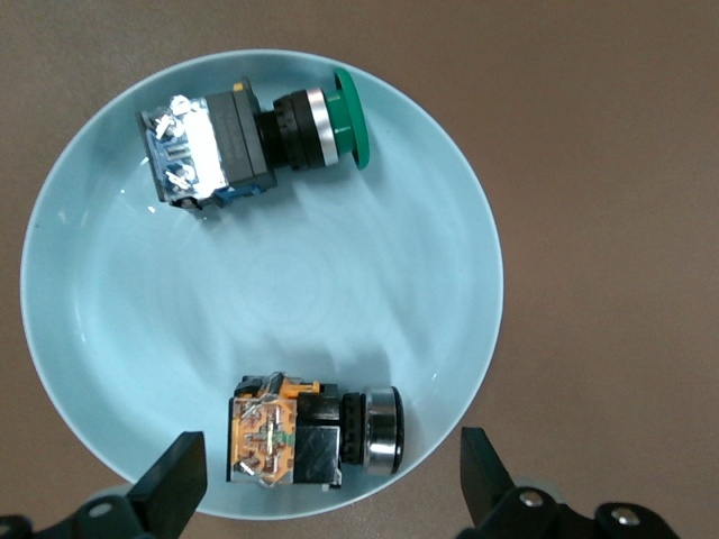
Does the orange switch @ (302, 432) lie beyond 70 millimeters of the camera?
Yes.
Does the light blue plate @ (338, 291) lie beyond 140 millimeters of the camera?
Yes.
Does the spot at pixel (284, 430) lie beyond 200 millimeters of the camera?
No.
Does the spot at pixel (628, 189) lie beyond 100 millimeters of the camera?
Yes.
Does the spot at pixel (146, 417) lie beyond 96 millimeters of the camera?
Yes.
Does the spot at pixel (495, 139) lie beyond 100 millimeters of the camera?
Yes.
